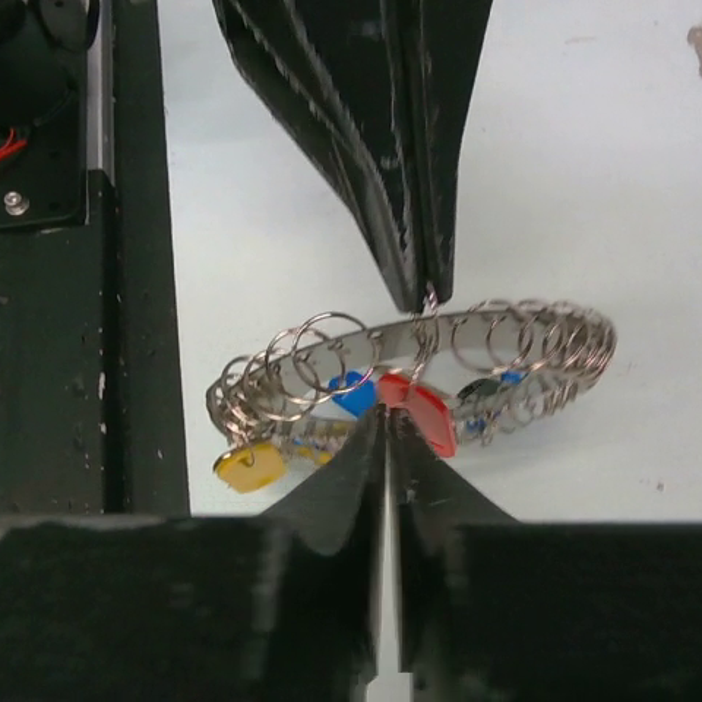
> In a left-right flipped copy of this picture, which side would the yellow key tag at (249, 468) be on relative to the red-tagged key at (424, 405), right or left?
Right
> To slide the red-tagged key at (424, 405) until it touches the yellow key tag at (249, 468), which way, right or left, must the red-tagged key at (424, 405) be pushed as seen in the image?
Left
